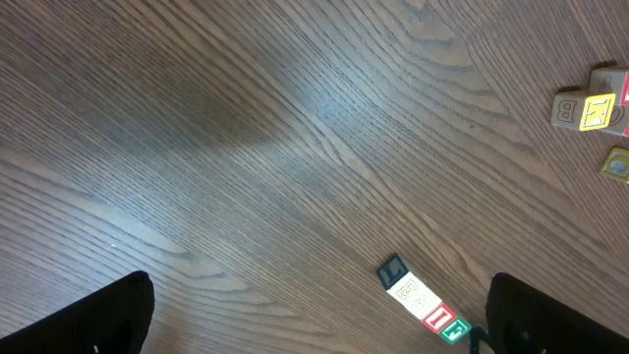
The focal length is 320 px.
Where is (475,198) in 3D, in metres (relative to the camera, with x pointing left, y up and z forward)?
(-0.160, -0.020, 0.319)

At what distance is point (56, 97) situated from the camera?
220 millimetres

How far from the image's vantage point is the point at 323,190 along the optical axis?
0.932ft

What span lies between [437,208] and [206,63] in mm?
245

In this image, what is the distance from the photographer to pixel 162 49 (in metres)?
0.222

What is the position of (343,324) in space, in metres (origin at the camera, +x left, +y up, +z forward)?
(-0.030, -0.160, 0.347)

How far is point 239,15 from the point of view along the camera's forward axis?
224mm

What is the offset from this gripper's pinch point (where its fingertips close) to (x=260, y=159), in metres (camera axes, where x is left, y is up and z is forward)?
(0.044, 0.049, 0.168)

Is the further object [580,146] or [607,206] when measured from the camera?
[607,206]

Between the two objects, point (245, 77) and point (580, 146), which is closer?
point (245, 77)

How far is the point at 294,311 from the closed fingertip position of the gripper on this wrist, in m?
0.254

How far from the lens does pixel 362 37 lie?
0.245 meters

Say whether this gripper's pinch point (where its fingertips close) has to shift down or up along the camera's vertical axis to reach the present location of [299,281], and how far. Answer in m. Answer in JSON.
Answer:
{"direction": "down", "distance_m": 0.069}

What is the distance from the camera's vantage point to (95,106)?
0.742 feet

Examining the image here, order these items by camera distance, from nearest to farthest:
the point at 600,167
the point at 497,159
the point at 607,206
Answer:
1. the point at 497,159
2. the point at 600,167
3. the point at 607,206

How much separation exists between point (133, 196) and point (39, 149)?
0.069m

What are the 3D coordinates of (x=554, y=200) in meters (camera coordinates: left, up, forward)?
(-0.258, -0.024, 0.341)

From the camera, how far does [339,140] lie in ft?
0.887

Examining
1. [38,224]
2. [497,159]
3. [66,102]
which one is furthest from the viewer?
[497,159]

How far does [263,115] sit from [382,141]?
0.104 m

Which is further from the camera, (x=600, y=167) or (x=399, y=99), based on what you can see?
(x=600, y=167)

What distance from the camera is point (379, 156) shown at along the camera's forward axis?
0.929 feet

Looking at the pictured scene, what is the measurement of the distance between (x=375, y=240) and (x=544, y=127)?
197 mm

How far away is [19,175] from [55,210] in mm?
34

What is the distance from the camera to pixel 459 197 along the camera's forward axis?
1.034 feet

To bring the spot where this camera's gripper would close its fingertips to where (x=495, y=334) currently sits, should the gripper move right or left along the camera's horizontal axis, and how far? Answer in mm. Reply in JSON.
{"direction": "right", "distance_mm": 49}

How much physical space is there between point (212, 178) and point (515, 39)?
281mm
